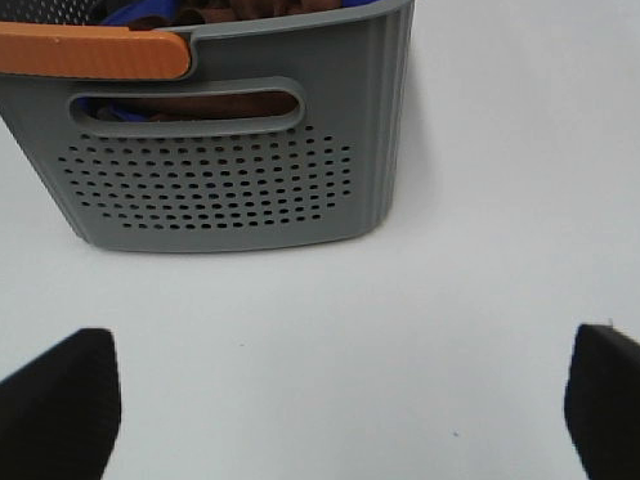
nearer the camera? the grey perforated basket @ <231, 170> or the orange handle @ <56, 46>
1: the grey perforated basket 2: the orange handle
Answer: 2
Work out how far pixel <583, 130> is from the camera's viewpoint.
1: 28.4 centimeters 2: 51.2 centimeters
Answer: 2
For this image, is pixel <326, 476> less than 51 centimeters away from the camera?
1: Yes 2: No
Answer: 1
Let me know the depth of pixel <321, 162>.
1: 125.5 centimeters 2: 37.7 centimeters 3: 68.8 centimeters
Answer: 2
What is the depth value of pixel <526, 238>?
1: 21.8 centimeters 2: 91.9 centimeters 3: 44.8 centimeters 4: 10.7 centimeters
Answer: 3
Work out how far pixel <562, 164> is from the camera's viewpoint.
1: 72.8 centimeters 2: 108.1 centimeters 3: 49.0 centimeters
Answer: 3
